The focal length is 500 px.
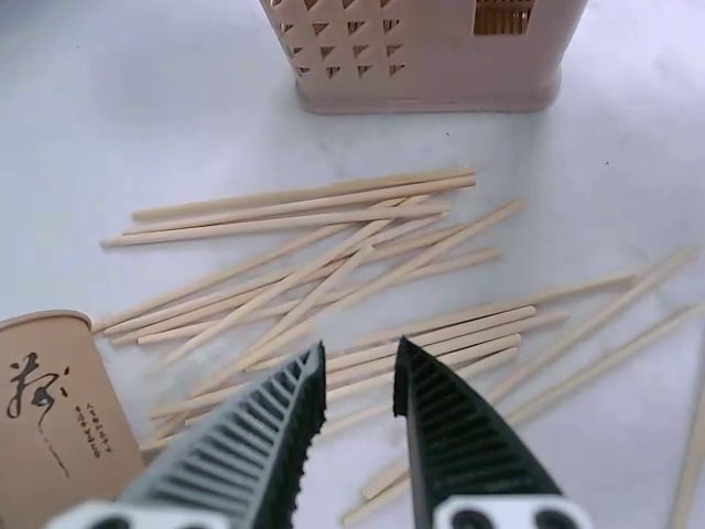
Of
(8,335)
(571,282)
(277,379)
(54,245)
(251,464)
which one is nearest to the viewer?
(251,464)

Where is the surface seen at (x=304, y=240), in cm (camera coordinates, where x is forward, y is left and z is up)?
(27.0, 2.7, 1.3)

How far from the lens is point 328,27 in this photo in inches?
8.78

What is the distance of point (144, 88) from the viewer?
31.5cm

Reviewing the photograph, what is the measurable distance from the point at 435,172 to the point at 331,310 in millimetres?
93

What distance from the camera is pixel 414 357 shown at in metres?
0.125

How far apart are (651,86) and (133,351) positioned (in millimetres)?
311

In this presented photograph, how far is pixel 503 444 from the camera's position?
0.093m

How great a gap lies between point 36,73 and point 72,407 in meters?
0.242

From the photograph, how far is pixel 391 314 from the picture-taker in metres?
0.254

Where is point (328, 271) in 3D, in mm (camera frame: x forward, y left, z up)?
(263, 13, -3)

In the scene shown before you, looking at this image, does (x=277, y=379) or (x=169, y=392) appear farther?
(x=169, y=392)

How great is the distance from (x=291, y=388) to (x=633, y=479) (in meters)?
0.184

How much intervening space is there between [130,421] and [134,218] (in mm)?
113

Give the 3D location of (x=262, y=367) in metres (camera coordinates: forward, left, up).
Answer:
(0.255, 0.047, -0.052)

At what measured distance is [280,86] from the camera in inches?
11.81

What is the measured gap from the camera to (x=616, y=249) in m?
0.245

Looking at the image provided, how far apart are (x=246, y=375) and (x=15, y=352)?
3.94 inches

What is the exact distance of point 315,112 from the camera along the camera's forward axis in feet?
0.954

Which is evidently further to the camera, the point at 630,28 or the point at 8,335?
the point at 630,28

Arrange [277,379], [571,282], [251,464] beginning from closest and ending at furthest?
1. [251,464]
2. [277,379]
3. [571,282]

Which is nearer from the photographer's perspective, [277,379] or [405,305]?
[277,379]

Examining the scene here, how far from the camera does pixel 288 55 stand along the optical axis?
0.246 meters
